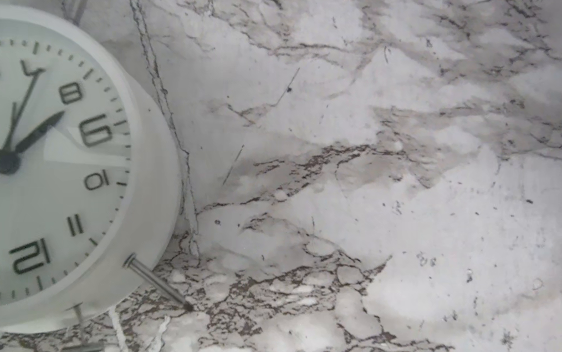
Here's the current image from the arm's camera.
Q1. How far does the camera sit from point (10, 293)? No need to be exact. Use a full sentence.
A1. Point (10, 293) is at a depth of 11 centimetres.

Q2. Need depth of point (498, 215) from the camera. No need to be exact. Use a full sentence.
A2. Point (498, 215) sits 20 centimetres from the camera.

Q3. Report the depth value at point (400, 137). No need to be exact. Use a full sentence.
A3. The camera sees point (400, 137) at a depth of 20 centimetres.

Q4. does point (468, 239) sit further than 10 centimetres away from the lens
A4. Yep

